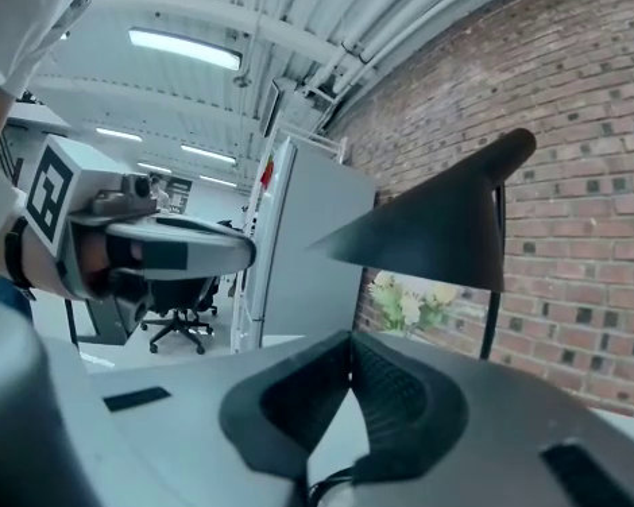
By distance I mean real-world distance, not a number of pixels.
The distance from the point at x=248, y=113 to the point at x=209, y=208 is 2.07 m.
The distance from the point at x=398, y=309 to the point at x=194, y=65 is 3.18 m.
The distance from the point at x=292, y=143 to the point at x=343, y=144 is 0.88 m.
